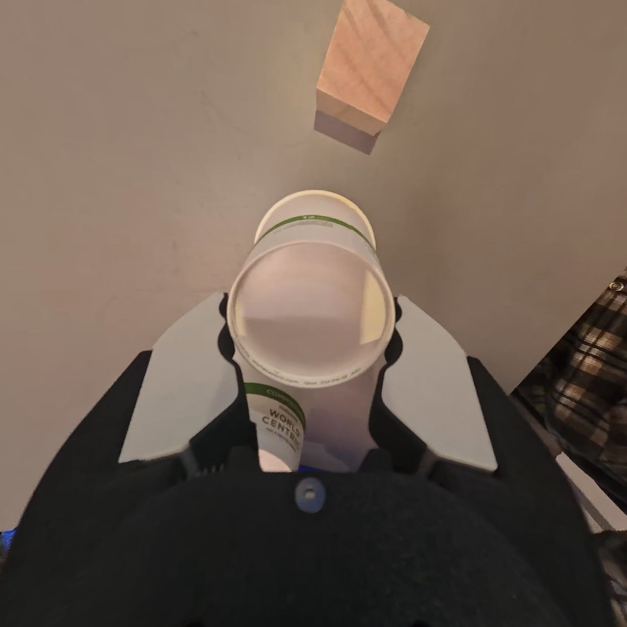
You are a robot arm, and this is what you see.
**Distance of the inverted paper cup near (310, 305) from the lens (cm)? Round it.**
Maybe 10 cm.

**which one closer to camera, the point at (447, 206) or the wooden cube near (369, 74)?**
The wooden cube near (369, 74) is closer to the camera.

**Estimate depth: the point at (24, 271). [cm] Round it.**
About 20 cm from the camera.

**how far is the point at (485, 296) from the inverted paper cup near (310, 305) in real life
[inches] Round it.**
I get 7 in.

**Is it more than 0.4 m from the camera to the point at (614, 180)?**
No.

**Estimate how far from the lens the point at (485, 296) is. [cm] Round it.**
Around 21 cm.

